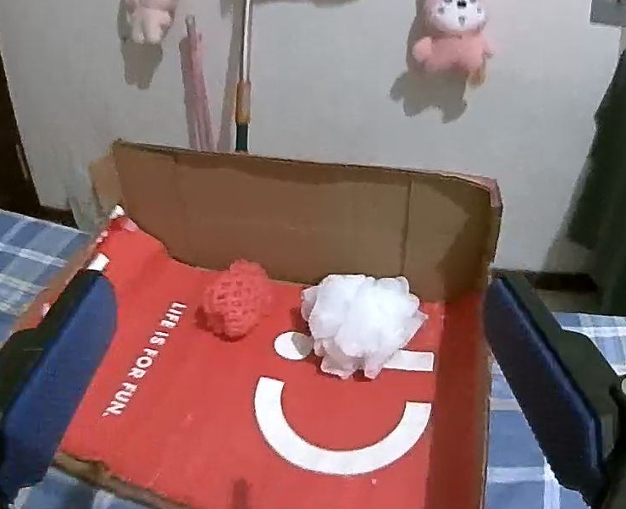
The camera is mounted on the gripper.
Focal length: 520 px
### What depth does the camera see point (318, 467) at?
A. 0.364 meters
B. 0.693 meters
A

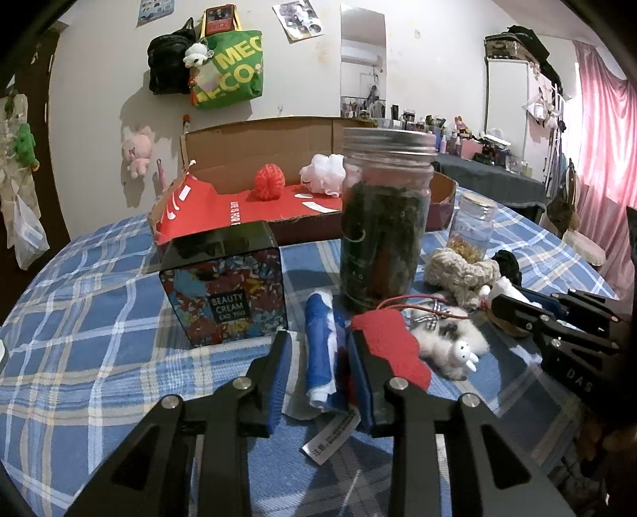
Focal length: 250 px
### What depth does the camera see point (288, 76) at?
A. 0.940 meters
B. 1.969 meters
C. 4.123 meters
A

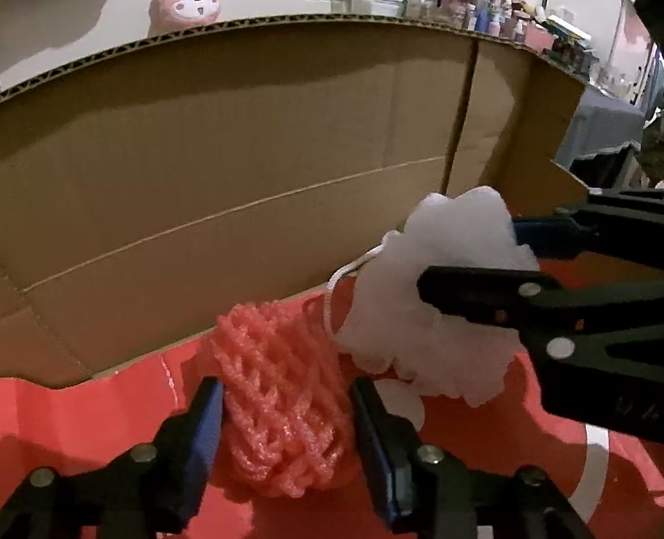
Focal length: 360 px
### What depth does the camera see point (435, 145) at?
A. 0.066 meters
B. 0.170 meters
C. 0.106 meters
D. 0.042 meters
B

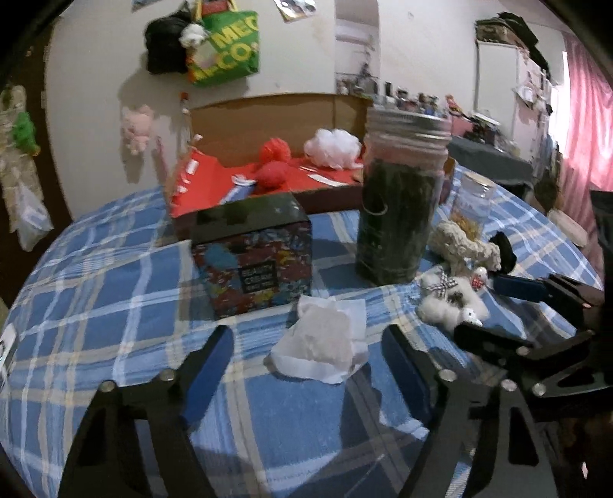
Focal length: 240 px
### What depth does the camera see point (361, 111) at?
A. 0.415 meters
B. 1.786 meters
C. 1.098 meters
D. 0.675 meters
A

